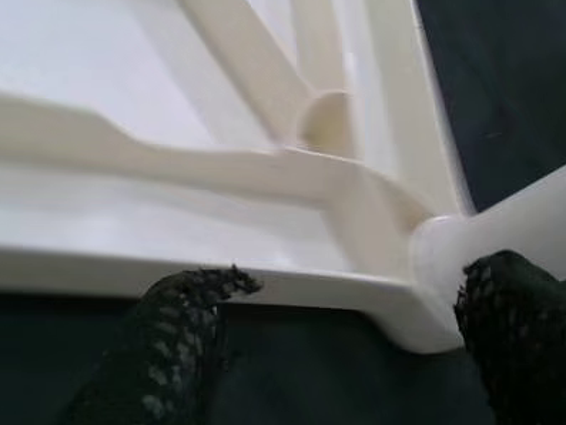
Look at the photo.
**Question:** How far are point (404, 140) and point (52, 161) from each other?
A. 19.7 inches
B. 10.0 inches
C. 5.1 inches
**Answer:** C.

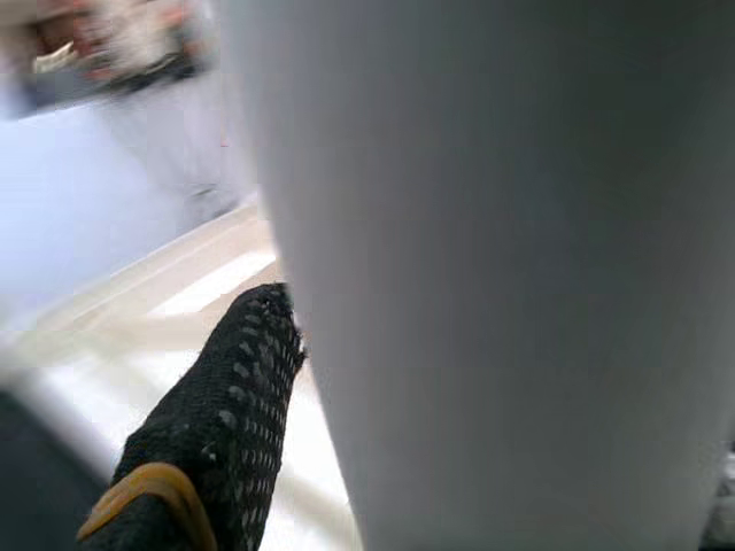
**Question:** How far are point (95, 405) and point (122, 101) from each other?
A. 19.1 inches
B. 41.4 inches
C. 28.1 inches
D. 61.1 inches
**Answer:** C.

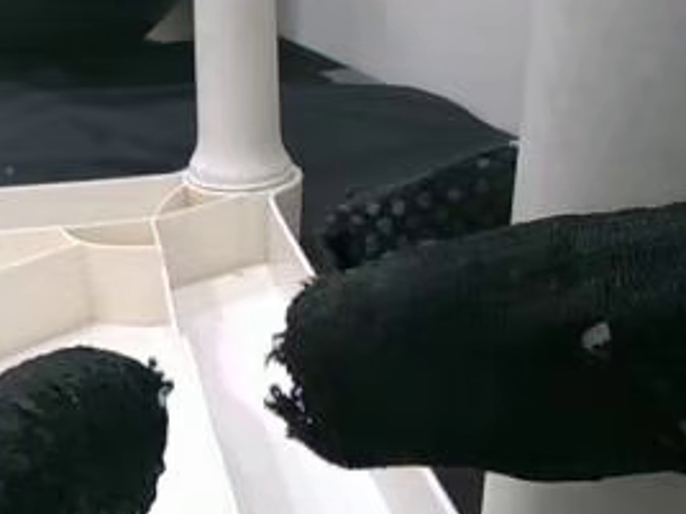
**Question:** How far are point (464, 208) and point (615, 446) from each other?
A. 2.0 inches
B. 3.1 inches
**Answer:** A.

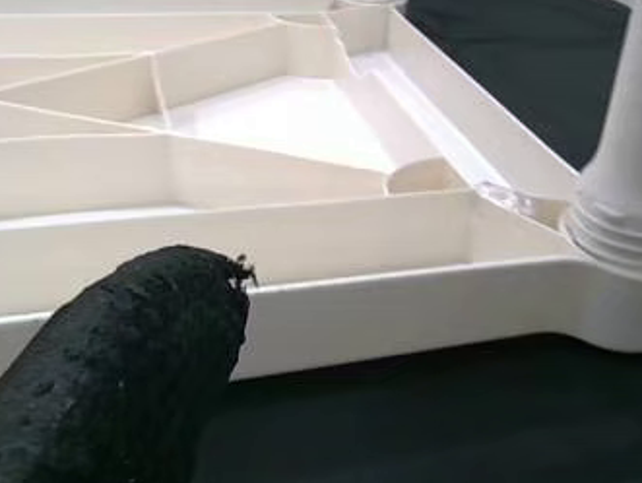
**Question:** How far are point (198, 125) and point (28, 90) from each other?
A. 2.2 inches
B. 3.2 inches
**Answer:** B.

